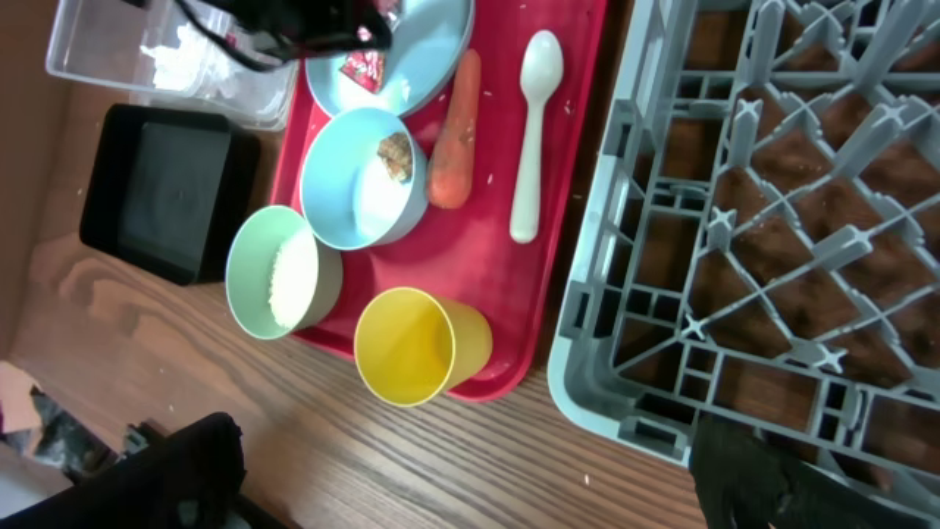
What is the lateral distance, with direction, from the gripper tips to the red tray near [458, 257] in millimetres?
7 left
Must the jaws be moved left so they line up with the carrot near [451, 159]?
yes
In the left-right direction, how far is the yellow cup near [422, 332] from the fingers in millimetres?
35 left
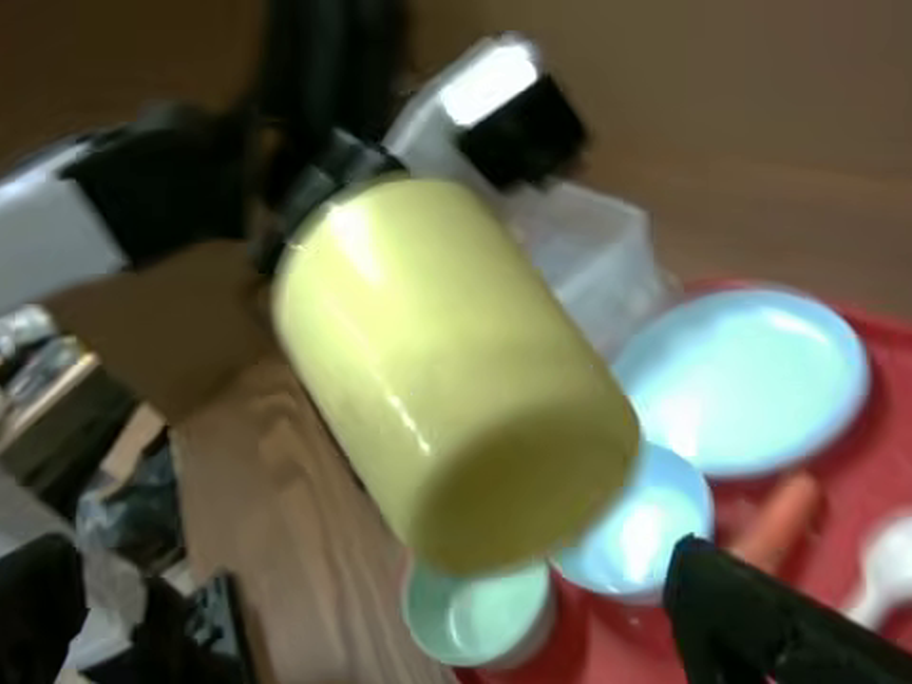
What is the lateral distance, with direction, from the gripper tips to the blue bowl near [614, 563] in millimetres?
173 right
